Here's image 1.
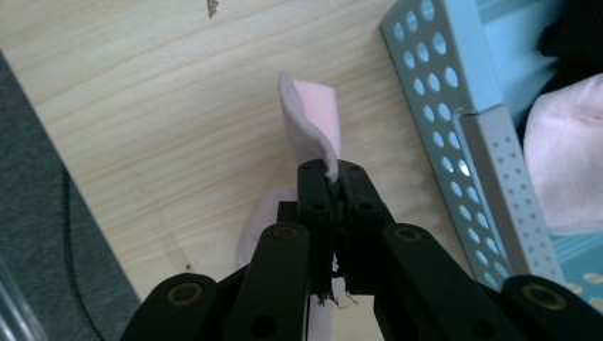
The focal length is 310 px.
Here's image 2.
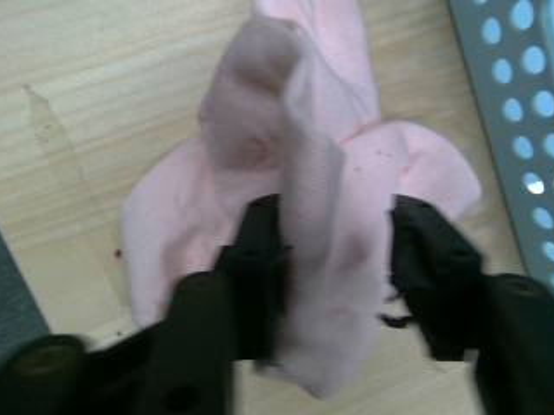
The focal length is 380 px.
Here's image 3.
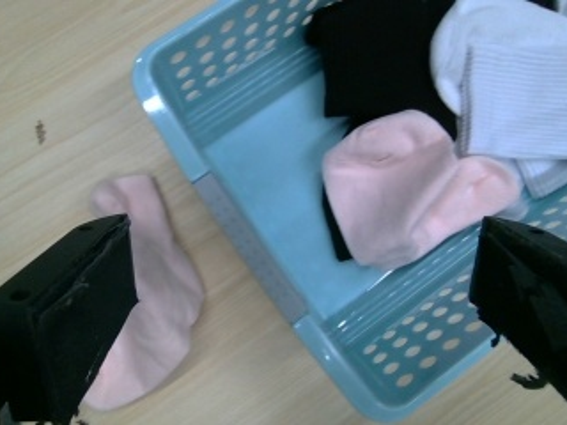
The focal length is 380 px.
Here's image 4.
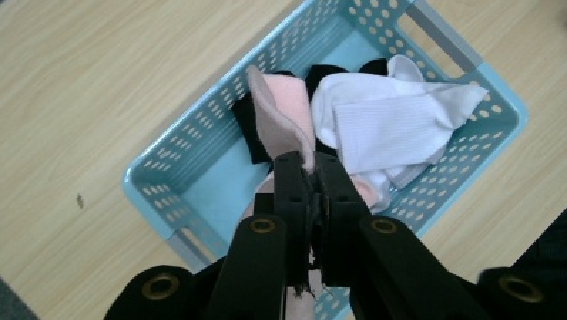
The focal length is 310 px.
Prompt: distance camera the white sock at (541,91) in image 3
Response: Measured from the camera, the white sock at (541,91) in image 3 is 252 mm away.

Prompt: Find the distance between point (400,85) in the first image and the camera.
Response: Measured from the camera, point (400,85) in the first image is 184 mm away.

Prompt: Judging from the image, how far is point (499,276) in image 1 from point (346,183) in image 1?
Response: Measured point to point, point (499,276) in image 1 and point (346,183) in image 1 are 129 mm apart.

